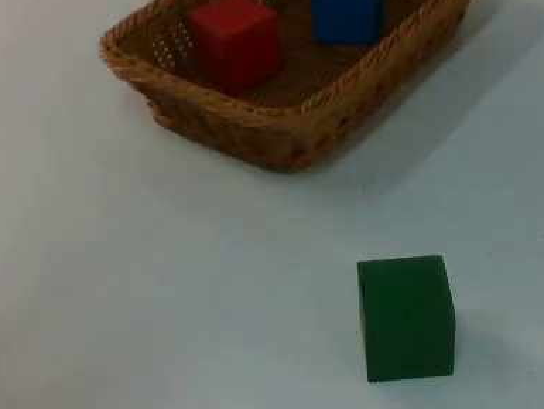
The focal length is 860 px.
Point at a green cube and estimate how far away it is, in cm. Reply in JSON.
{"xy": [407, 300], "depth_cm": 46.2}
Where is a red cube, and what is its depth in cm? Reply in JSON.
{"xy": [235, 31], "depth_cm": 62.8}
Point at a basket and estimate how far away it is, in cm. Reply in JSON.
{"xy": [281, 126], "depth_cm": 54.9}
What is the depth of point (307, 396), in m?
0.485
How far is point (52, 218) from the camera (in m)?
0.599
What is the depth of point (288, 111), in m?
0.550
